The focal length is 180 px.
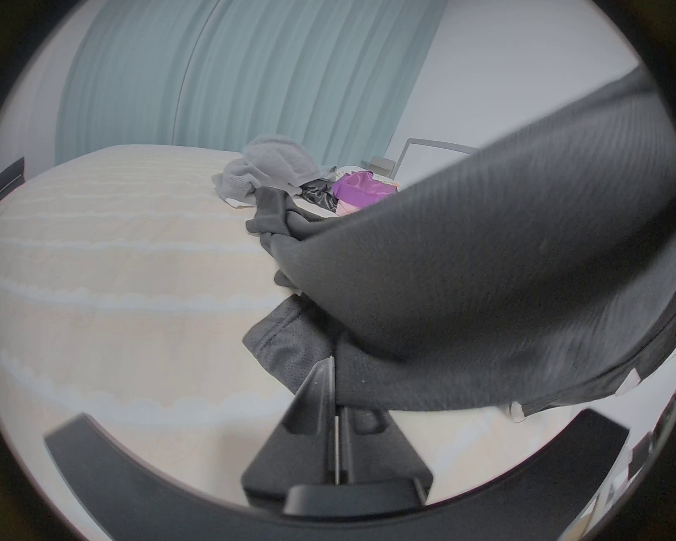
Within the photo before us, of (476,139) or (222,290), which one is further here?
(476,139)

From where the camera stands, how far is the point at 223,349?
0.312 feet

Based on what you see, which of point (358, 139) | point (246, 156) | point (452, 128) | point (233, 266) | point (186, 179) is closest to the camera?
point (233, 266)

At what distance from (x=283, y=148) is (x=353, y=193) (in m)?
0.171

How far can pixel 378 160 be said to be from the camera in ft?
4.532

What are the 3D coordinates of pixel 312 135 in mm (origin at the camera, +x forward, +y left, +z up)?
(1187, 187, 1021)

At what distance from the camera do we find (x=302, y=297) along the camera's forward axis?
147 millimetres

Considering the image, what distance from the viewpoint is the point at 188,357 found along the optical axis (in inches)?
3.21

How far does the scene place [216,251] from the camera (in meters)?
0.162

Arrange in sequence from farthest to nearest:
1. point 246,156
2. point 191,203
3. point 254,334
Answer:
point 246,156
point 191,203
point 254,334

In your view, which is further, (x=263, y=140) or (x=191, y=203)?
(x=263, y=140)

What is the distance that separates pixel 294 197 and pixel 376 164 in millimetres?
1252

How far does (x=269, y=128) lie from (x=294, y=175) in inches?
45.65

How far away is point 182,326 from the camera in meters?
0.094

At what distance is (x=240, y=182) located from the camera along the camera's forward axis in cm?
24.5

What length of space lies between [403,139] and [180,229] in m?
1.593

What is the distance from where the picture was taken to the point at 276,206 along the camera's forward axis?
0.694ft

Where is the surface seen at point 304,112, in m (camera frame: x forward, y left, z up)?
(1.060, 0.243, 1.144)

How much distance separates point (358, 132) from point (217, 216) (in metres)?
1.546

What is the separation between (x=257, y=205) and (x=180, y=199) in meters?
0.135

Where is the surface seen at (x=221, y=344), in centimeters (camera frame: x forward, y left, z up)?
(9.8, 7.2, -4.6)

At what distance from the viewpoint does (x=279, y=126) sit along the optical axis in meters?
1.075

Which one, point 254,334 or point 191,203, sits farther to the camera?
point 191,203
